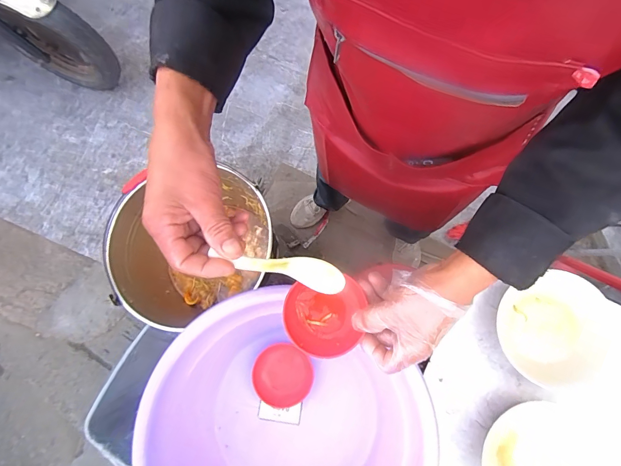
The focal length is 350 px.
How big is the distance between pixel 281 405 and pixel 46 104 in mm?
1695

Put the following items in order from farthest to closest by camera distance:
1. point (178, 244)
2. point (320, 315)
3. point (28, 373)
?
point (28, 373) → point (320, 315) → point (178, 244)

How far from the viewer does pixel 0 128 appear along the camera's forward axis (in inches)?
61.70

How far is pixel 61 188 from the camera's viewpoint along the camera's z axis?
1483 mm

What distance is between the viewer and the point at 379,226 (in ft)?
4.21

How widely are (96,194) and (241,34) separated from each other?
134.7cm

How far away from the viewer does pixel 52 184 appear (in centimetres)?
149.1

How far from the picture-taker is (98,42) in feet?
4.15

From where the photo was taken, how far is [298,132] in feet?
4.74

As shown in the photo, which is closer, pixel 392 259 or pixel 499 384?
pixel 499 384

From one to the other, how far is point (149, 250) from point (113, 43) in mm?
1173

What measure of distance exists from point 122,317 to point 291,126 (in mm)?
1000

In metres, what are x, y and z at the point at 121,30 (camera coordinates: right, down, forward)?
(-0.812, -0.876, 1.558)

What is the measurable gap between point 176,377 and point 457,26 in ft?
1.58

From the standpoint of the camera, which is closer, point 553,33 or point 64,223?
point 553,33

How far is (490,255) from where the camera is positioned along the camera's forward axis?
0.31m

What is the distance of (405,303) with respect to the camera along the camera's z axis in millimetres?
329

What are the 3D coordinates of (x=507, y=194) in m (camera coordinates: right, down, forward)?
(0.187, -0.036, 0.325)

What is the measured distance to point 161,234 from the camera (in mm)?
306

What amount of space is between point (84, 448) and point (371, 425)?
1.31 meters

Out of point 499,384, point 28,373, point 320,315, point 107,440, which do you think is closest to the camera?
point 320,315

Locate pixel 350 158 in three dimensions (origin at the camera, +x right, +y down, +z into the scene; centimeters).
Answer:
(8.0, -14.6, 69.0)

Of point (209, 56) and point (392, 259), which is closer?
point (209, 56)
